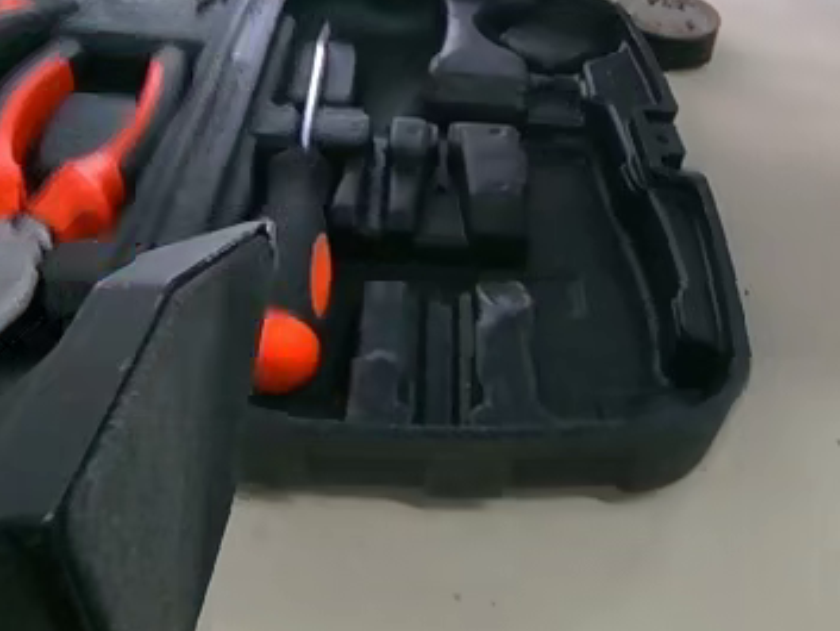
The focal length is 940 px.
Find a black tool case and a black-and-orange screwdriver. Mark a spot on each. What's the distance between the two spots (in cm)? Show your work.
Black tool case: pixel (534, 322), depth ~ 23.2 cm
Black-and-orange screwdriver: pixel (286, 365), depth ~ 21.8 cm
Difference across the image ~ 5.8 cm
Depth difference = 23.2 - 21.8 = 1.4 cm
Distance = sqrt(difference across the image**2 + depth difference**2) = sqrt(5.8**2 + 1.4**2) = 6.0 cm
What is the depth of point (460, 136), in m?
0.296
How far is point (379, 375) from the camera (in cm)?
21.2
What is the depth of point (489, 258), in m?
0.271
